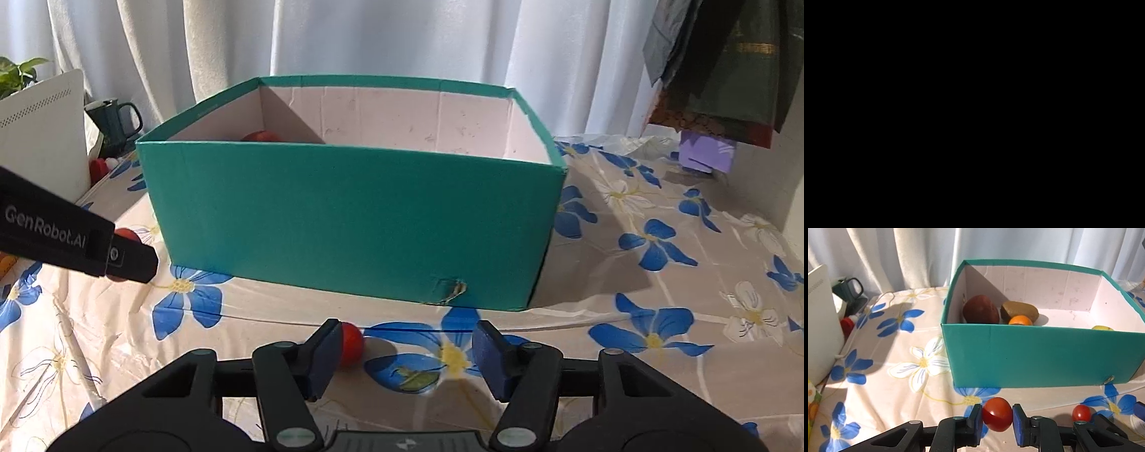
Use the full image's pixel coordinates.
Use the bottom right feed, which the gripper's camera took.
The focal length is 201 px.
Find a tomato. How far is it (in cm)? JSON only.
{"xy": [997, 417], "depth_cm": 13.0}
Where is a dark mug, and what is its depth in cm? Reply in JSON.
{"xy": [849, 289], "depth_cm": 39.4}
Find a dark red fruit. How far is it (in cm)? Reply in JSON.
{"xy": [981, 310], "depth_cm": 30.7}
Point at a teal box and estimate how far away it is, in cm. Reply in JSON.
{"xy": [1049, 355], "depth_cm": 22.4}
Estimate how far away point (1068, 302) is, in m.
0.399
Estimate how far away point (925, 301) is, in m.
0.427
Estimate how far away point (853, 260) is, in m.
0.374
